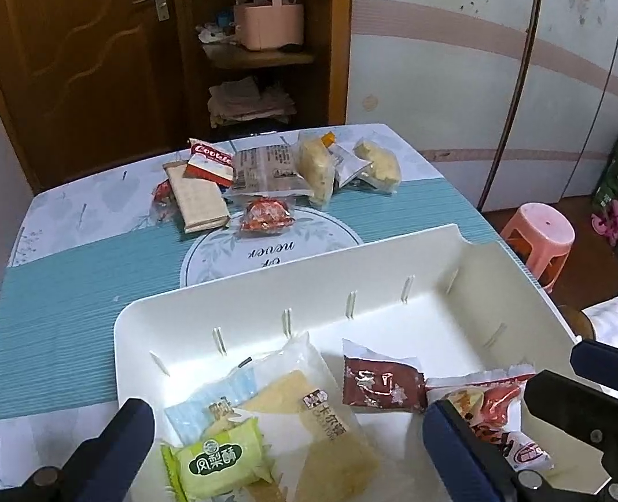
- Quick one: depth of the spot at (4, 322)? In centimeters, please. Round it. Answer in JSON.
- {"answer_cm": 30}
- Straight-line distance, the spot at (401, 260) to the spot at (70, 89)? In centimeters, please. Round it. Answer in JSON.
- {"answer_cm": 153}
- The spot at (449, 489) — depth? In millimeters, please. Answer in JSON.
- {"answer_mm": 80}
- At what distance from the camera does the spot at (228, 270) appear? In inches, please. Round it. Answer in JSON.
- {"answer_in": 14}
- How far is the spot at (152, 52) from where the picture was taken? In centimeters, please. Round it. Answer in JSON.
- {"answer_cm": 119}
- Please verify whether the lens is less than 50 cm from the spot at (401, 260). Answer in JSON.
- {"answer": true}
